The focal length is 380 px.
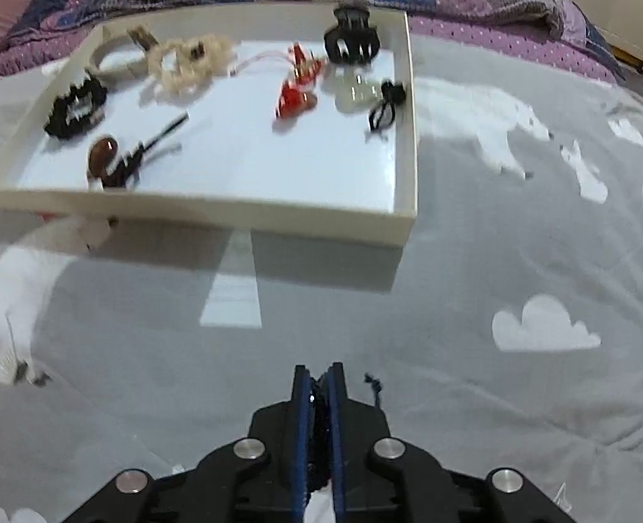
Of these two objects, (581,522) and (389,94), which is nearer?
(581,522)

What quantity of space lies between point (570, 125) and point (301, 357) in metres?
0.305

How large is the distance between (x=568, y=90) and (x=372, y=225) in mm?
292

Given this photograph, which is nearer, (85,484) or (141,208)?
(85,484)

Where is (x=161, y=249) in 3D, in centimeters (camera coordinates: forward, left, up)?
(22.3, 9.9, 0.8)

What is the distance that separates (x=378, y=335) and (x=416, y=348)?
22mm

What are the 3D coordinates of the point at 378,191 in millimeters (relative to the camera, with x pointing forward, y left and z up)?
(240, -36, 45)

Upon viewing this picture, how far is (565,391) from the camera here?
182 mm

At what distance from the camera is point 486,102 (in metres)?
0.283

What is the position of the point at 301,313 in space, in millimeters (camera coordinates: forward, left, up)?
(206, 11, -28)

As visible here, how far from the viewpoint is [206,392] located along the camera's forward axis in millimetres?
185

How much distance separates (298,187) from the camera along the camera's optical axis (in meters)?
0.242

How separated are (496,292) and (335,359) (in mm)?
104

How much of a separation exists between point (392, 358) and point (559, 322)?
0.111 m

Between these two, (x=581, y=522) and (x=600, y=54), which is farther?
(x=600, y=54)

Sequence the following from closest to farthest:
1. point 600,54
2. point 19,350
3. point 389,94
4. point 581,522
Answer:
1. point 581,522
2. point 19,350
3. point 389,94
4. point 600,54

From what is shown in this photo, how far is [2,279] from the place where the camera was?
213mm

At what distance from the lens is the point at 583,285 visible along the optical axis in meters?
0.211

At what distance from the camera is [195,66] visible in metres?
0.270

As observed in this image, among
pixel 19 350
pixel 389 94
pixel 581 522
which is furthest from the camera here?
pixel 389 94

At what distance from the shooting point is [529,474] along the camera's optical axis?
163mm

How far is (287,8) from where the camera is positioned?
0.301m

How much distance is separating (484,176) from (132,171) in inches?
9.63
